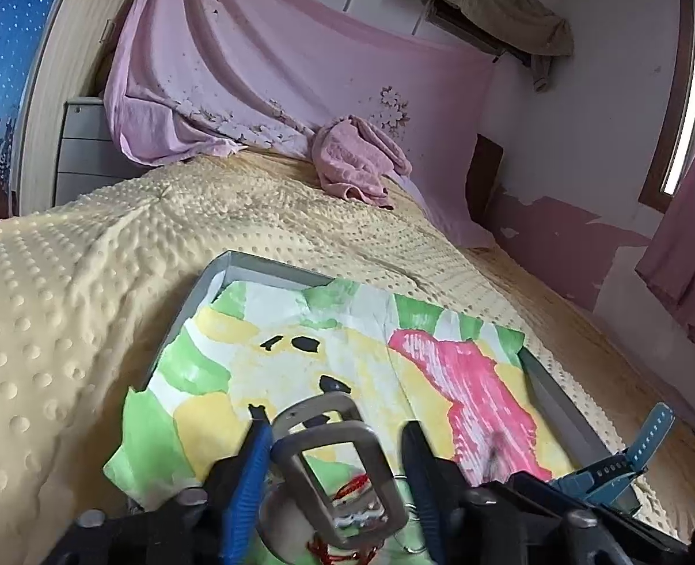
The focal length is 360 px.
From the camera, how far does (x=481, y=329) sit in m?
0.37

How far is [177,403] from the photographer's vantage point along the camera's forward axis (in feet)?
0.48

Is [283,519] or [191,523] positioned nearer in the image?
[191,523]

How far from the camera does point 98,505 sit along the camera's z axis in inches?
3.57

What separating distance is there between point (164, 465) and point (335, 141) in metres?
1.17

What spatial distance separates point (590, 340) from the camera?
0.84m

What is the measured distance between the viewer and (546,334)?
785mm

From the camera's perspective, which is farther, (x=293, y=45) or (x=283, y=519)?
(x=293, y=45)

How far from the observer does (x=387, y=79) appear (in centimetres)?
143.4

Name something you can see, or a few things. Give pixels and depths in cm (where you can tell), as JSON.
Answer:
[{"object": "red cord charm", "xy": [346, 557]}, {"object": "silver metal watch band", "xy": [335, 474]}, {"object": "pink towel", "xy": [358, 160], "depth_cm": 110.2}, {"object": "grey tray", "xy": [210, 283], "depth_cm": 25.5}]

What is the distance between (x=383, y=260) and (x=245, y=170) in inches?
23.24

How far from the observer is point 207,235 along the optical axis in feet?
1.11

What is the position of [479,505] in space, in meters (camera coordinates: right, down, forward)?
(0.032, 0.051, 0.067)

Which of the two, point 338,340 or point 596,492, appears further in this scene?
point 338,340

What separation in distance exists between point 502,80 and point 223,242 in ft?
6.10

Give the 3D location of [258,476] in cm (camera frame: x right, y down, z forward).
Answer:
(-2.6, 5.5, 8.8)

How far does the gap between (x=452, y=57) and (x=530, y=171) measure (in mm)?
683

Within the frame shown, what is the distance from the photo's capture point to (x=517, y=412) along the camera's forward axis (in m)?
0.30
